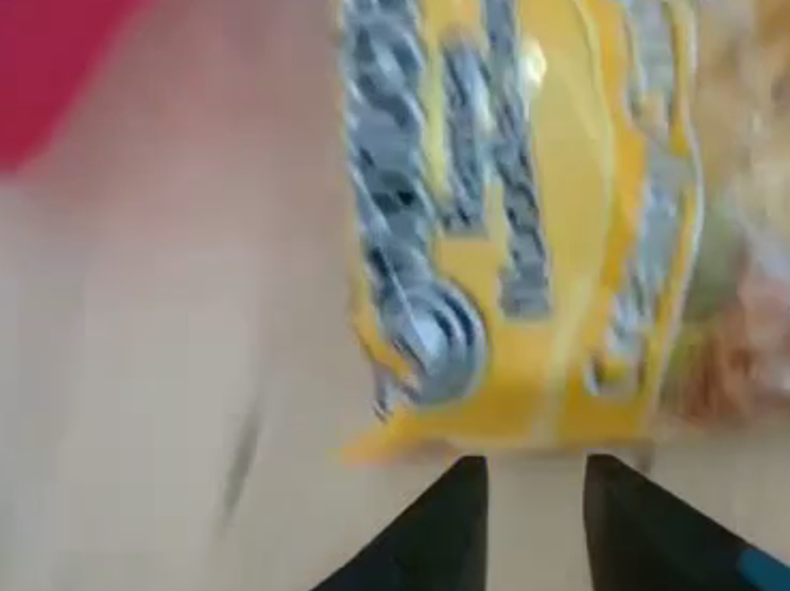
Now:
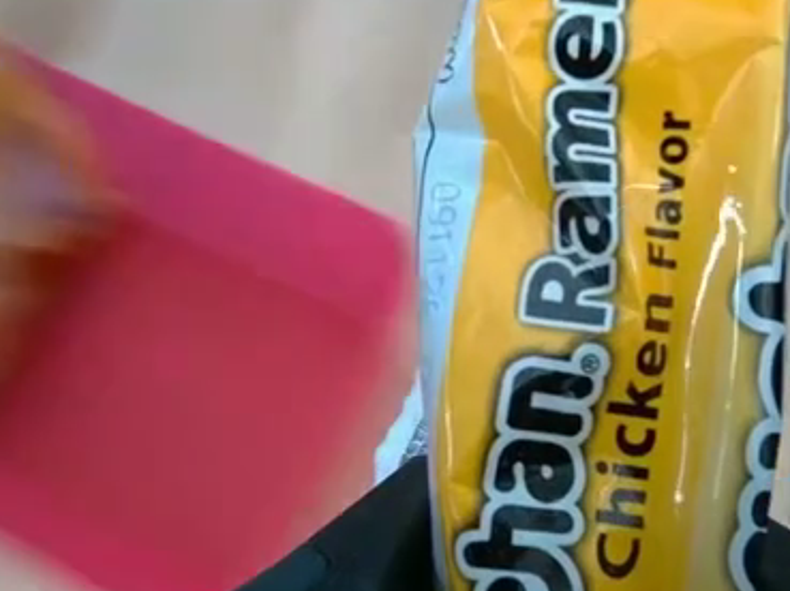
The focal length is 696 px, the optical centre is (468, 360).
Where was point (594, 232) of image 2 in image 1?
moved
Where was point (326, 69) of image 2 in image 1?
out of view
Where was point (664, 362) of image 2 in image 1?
moved
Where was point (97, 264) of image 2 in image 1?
out of view
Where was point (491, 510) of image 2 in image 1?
moved
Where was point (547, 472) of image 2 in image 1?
moved
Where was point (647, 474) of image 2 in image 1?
moved
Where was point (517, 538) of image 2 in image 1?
moved
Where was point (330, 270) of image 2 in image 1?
out of view
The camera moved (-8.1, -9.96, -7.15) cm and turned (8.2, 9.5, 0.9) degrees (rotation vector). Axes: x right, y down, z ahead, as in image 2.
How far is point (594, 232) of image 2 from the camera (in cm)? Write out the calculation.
In image 1: it moved, so can't triangulate
Depth by eye ≈ 6.4 cm
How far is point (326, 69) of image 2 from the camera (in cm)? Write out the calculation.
In image 1: out of view, so can't triangulate
Depth by eye ≈ 30.4 cm
